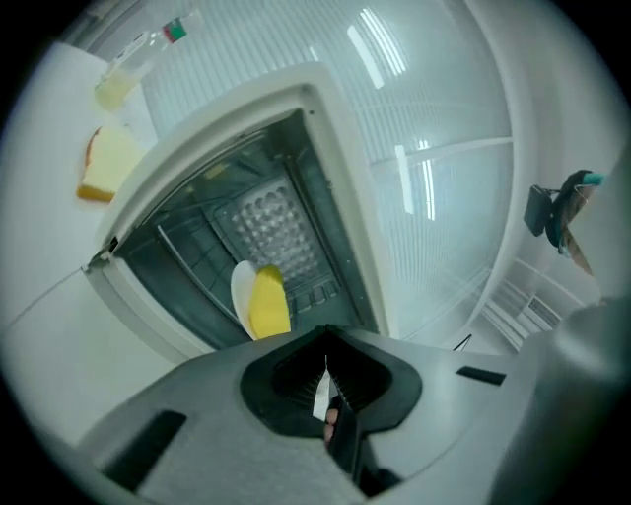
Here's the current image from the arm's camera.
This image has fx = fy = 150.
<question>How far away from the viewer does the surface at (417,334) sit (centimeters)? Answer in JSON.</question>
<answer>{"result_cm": 94.0}</answer>
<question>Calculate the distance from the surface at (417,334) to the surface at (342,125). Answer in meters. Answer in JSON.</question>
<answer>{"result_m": 1.341}</answer>
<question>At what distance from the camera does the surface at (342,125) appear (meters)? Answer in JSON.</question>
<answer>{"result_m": 0.078}</answer>
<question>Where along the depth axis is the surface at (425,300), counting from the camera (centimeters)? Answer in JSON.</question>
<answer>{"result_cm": 70.8}</answer>
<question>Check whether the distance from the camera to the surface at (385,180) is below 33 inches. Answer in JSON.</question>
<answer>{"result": true}</answer>
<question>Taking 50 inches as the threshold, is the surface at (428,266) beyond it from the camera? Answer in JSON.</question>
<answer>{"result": false}</answer>
